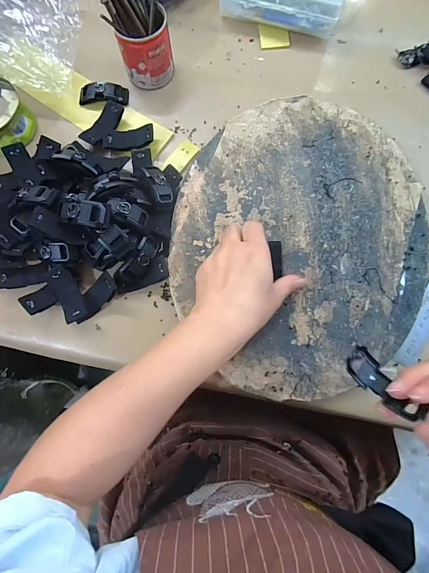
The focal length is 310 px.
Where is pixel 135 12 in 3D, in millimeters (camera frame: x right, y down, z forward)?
(-96, -333, 366)

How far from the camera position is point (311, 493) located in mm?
340

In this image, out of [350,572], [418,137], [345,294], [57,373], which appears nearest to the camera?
[350,572]

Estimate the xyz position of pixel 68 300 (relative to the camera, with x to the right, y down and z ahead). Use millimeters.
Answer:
(-165, 15, 345)

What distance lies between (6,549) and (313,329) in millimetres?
297

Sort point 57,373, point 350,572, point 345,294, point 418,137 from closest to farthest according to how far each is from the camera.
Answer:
point 350,572
point 345,294
point 418,137
point 57,373

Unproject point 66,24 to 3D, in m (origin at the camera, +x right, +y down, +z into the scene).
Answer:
(-0.217, -0.385, 0.442)

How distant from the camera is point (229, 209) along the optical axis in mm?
365

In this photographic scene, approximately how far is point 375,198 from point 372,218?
0.026 metres

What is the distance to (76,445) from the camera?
24.3 cm

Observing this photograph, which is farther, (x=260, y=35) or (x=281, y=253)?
(x=260, y=35)

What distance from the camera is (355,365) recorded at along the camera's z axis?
0.732 feet

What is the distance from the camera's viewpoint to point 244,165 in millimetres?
377

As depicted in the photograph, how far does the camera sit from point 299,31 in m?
0.432

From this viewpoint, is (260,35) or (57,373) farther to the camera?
(57,373)

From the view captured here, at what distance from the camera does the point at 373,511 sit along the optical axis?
400mm

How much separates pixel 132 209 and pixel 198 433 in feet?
0.922

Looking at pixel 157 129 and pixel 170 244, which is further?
pixel 157 129

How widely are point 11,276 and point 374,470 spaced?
0.498m

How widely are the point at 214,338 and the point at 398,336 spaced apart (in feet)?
0.695

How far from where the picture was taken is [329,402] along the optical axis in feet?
1.043

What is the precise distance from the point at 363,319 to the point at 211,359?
18.6 centimetres

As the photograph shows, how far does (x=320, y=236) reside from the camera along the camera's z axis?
356mm
